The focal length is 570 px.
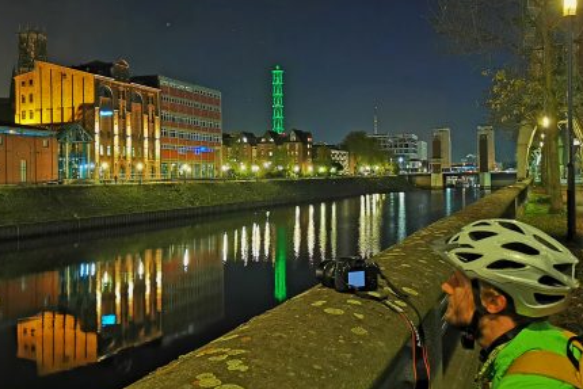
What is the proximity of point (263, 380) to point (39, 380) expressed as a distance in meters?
16.4

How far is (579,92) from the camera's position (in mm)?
42765

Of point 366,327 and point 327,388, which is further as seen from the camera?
point 366,327

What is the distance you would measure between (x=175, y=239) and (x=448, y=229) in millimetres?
39993

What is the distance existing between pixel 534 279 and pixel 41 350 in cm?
1993

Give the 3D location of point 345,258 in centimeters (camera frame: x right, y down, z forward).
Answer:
(29, 35, 317)

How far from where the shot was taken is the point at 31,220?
4619 cm

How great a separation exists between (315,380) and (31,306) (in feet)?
83.9

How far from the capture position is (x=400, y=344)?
3.45 m

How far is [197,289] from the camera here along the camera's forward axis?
2878 centimetres

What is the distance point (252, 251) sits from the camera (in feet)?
135

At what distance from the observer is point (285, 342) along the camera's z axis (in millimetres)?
2985

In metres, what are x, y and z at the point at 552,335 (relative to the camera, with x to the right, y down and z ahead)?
(0.86, 0.47, 1.95)

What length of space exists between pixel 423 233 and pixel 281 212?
2684 inches

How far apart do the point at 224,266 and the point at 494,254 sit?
33.8 meters

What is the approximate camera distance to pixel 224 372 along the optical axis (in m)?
2.55

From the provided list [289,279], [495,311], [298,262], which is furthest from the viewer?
[298,262]

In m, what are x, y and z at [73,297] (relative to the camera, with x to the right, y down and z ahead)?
(-10.28, 4.87, 26.43)

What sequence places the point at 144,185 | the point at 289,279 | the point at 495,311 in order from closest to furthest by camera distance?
the point at 495,311, the point at 289,279, the point at 144,185

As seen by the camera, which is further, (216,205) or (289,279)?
(216,205)

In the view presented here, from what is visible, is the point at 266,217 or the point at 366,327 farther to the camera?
the point at 266,217

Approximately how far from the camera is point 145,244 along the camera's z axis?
142ft

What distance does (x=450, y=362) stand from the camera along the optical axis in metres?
5.42
